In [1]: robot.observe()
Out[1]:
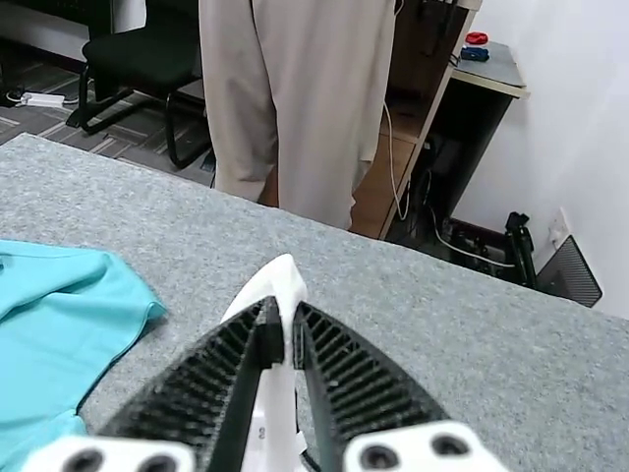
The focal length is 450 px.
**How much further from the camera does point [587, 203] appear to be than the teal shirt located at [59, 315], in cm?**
From the viewpoint, point [587, 203] is farther than the teal shirt located at [59, 315] by approximately 71.0 cm.

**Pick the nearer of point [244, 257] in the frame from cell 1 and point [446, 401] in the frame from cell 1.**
Of the two, point [244, 257] in the frame from cell 1 and point [446, 401] in the frame from cell 1, the one nearest the camera is point [446, 401] in the frame from cell 1.

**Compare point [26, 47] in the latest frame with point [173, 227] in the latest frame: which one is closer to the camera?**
When point [26, 47] in the latest frame and point [173, 227] in the latest frame are compared by distance to the camera, the closer is point [173, 227] in the latest frame.

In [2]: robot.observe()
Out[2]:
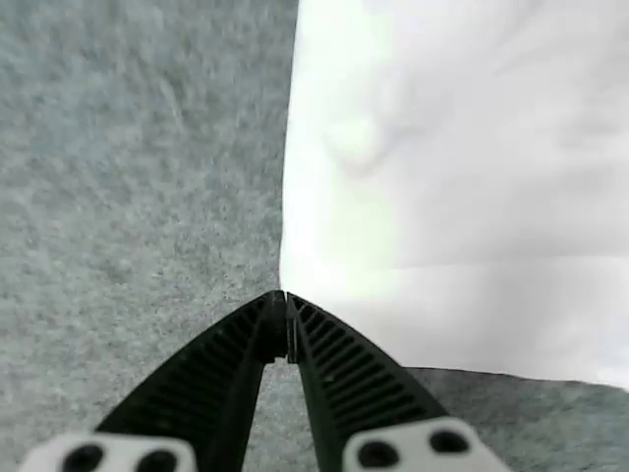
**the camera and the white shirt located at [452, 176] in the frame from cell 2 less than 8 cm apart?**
no

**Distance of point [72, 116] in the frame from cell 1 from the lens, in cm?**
Point [72, 116] in the frame from cell 1 has a depth from the camera of 193.4 cm.

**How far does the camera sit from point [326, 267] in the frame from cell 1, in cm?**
The depth of point [326, 267] in the frame from cell 1 is 52.3 cm.

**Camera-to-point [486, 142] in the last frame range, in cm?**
The range from the camera to point [486, 142] in the last frame is 16.5 cm.

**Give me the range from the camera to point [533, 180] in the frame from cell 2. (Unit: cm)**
The estimated depth of point [533, 180] in the frame from cell 2 from the camera is 16.9 cm.

